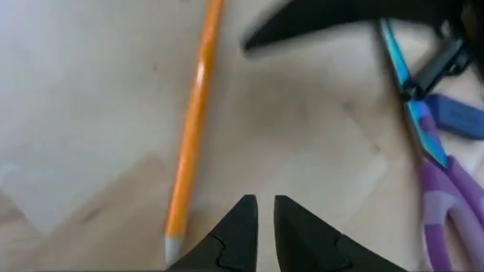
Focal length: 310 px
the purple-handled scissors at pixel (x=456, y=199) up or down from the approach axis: down
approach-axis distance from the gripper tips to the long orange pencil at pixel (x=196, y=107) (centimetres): 4
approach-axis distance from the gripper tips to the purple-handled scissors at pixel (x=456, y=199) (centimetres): 5
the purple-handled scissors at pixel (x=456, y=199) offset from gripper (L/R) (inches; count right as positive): 4
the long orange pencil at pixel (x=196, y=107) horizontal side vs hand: left
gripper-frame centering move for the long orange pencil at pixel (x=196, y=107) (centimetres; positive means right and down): (-3, -3)
